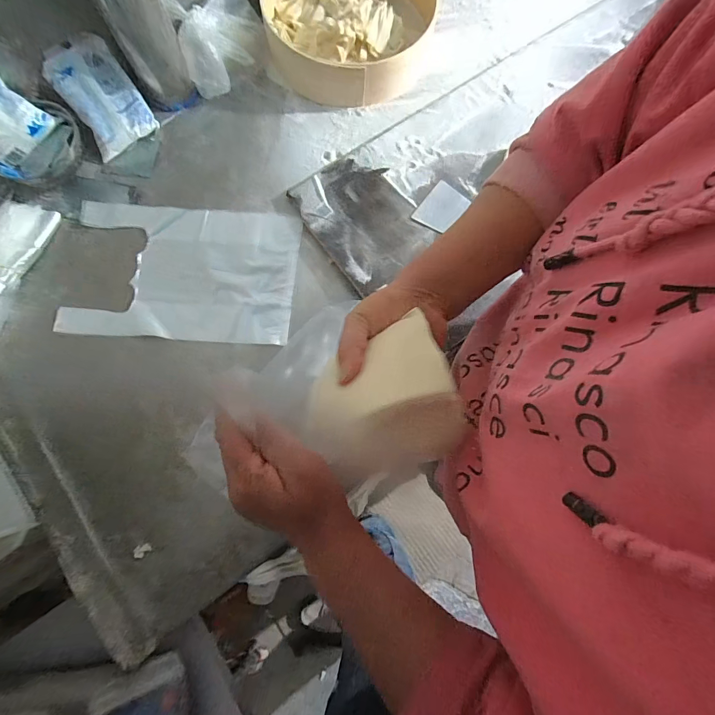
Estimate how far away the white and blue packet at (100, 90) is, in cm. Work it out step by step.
Endpoints: (63, 42), (134, 147)
True size: about 20.1 cm
Apparent size = sqrt((134 - 63)^2 + (147 - 42)^2) = 127 px
Focal length: about 360 px
Depth = focal length * true size / apparent size = 360 * 20.1 / 127 = 57.0 cm
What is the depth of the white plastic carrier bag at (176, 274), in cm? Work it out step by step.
Endpoints: (56, 313), (289, 327)
True size: about 35.6 cm
Apparent size = sqrt((289 - 56)^2 + (327 - 313)^2) = 233 px
Depth = focal length * true size / apparent size = 360 * 35.6 / 233 = 55.0 cm
